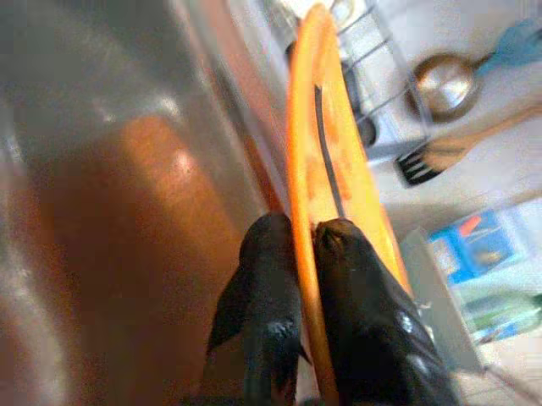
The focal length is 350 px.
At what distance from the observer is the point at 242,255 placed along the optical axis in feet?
0.25

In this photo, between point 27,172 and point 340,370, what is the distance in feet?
0.68

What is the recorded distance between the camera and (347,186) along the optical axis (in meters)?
0.18

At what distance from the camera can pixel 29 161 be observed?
0.20 metres

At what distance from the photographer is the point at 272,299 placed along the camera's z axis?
2.44 inches

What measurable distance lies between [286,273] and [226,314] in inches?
0.54

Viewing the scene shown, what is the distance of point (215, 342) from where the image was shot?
0.06m

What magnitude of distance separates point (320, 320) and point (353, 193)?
0.427 ft

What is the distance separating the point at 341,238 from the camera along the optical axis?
7.4 cm

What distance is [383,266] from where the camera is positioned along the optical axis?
7.1 cm

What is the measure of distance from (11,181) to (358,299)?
21.1 cm

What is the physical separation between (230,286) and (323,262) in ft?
0.07

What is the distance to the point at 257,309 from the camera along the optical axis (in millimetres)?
60

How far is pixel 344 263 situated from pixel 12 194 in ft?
0.67

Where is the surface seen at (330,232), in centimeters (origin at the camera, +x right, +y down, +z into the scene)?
(1.3, 0.6, 7.7)

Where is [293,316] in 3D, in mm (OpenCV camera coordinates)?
(3, 20, 60)

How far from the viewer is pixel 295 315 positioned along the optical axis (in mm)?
61

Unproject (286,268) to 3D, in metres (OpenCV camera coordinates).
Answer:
(0.003, 0.013, 0.069)
